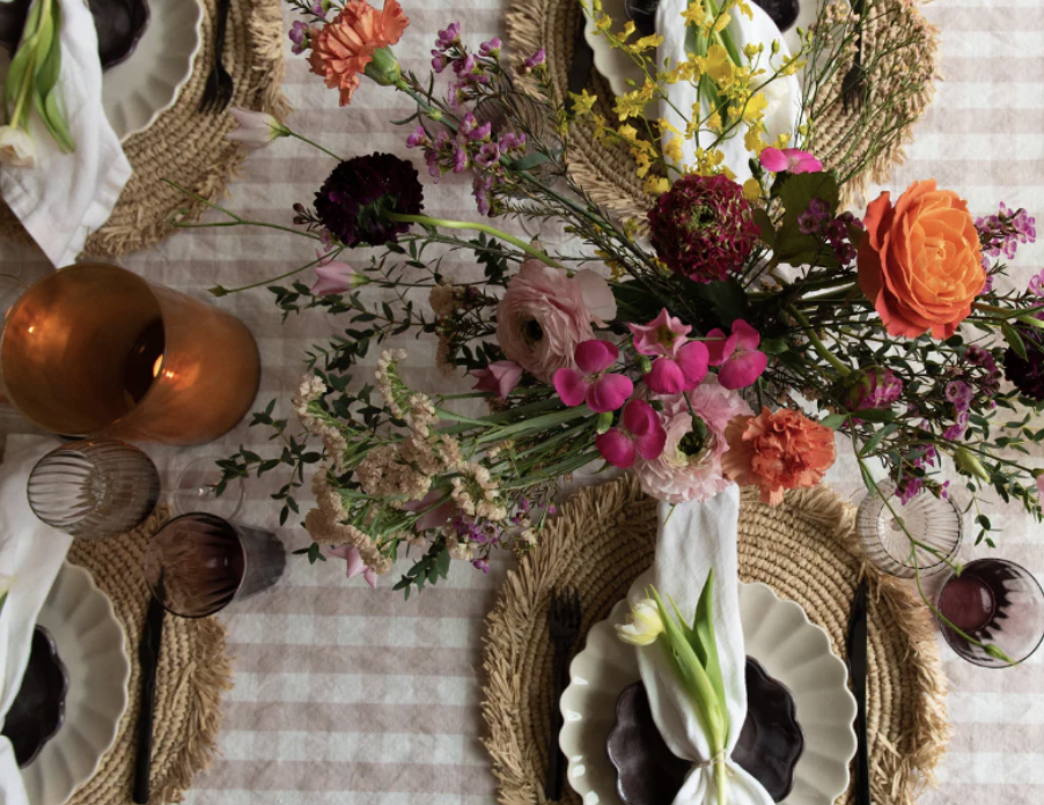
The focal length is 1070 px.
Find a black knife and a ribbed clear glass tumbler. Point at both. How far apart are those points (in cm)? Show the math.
Black knife: at (580, 61), depth ≈ 86.0 cm
Ribbed clear glass tumbler: at (94, 488), depth ≈ 82.7 cm
Gap in the image plane ≈ 50.9 cm
Depth gap = 86.0 − 82.7 = 3.3 cm
Straight-line distance = √(gap in the image plane² + depth gap²) = √(50.9² + 3.3²) = 51.0 cm
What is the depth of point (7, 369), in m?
0.771
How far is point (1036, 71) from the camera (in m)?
0.861
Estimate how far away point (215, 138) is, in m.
0.896
